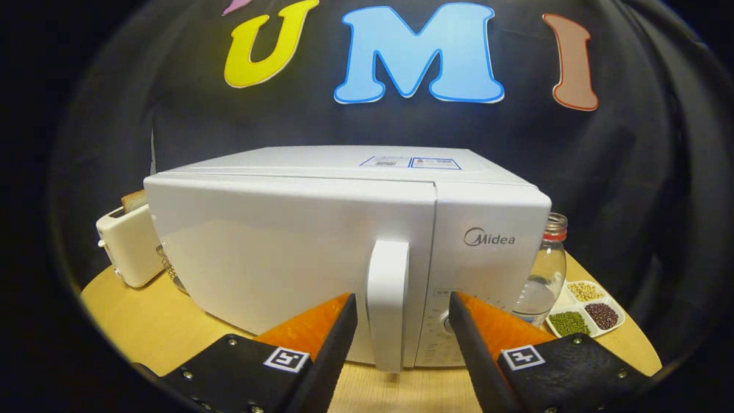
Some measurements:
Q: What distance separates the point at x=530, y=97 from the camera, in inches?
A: 13.5 in
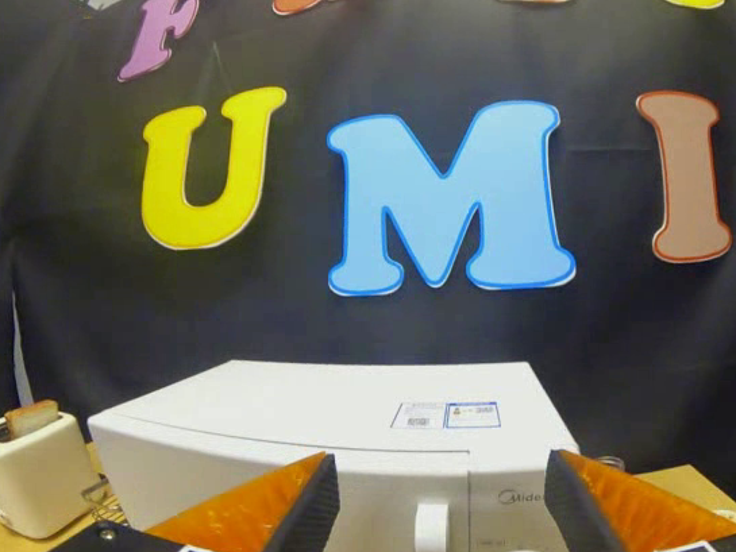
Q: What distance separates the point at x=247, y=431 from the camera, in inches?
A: 11.4 in
